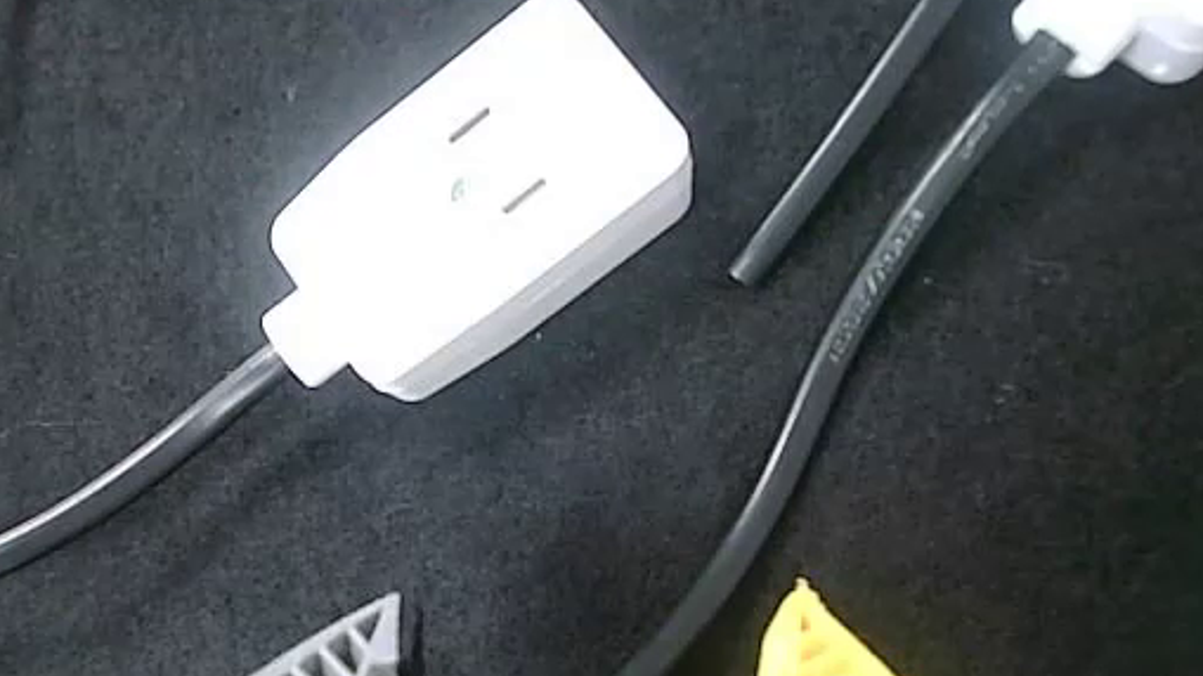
[INFO] the outlet socket near [478, 195] end-to-end length (metres): 0.056
[INFO] depth of the outlet socket near [478, 195] (metres): 0.132
[INFO] the outlet socket near [478, 195] span across (metres): 0.032
[INFO] depth to the black counter near [88, 98] (metres): 0.172
